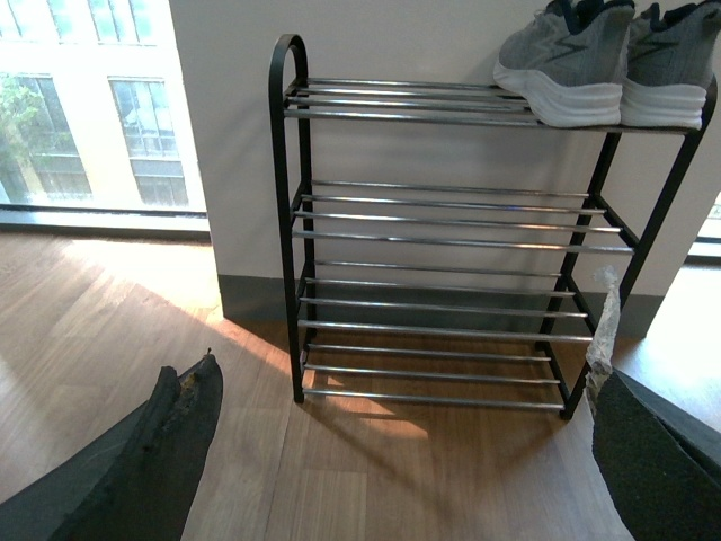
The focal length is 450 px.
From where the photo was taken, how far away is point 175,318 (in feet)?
3.207

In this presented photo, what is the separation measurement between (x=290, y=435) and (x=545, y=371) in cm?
47.5

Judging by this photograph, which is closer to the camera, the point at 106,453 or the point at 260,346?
the point at 106,453

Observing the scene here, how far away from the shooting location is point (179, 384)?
0.084 m

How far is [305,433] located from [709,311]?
89.4 centimetres

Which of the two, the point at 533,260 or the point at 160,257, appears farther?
the point at 160,257

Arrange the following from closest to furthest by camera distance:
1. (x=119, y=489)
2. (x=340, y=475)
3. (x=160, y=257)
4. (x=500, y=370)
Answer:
1. (x=119, y=489)
2. (x=340, y=475)
3. (x=500, y=370)
4. (x=160, y=257)

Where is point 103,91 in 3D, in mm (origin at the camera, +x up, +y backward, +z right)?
(444, -1069, -617)

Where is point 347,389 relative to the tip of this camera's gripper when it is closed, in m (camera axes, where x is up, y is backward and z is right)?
(-0.174, -0.682, -0.031)

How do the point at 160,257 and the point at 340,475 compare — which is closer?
the point at 340,475

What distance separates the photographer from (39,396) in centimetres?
79.2

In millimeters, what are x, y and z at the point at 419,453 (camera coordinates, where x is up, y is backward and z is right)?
(-272, -691, 92)

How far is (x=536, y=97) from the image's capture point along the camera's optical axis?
464 mm

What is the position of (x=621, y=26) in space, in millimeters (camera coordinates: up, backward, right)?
(232, -412, 242)

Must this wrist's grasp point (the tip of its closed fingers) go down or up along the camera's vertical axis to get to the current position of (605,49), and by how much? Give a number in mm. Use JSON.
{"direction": "up", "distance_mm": 238}

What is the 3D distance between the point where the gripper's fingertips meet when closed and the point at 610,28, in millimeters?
460

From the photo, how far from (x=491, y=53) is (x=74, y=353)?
918mm

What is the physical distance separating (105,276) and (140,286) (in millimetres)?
111

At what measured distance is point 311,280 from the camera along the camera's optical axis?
0.850 m

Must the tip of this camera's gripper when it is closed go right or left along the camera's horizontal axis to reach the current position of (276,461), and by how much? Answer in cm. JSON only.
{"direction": "left", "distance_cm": 13.9}

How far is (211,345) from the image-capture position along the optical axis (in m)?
0.907

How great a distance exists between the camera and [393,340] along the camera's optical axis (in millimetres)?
887

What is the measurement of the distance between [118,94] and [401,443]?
101.6cm

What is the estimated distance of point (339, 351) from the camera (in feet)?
2.815

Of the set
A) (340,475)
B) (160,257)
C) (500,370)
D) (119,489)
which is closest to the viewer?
(119,489)

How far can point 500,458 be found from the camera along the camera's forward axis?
682 mm

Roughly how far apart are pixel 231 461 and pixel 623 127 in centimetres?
69.3
